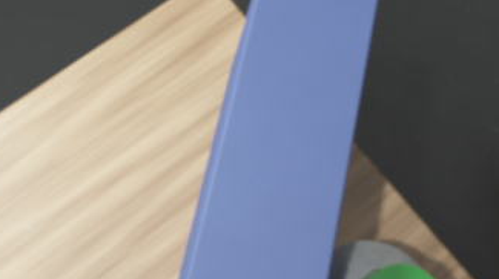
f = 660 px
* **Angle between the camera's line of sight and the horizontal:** 72 deg
